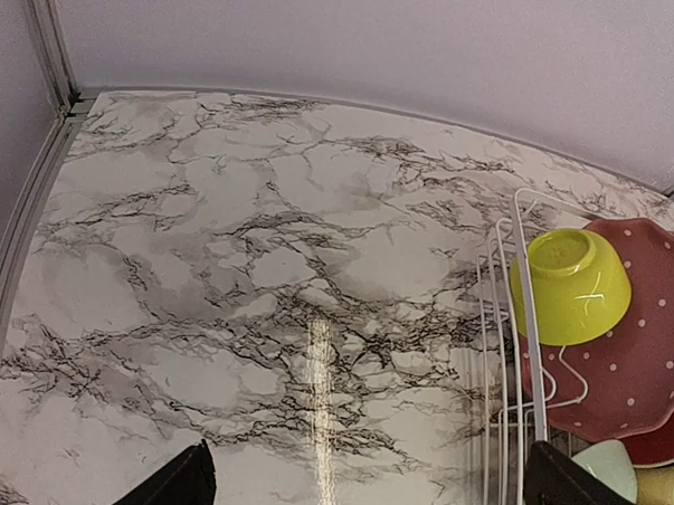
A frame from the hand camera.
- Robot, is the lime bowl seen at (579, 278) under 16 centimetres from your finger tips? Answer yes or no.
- No.
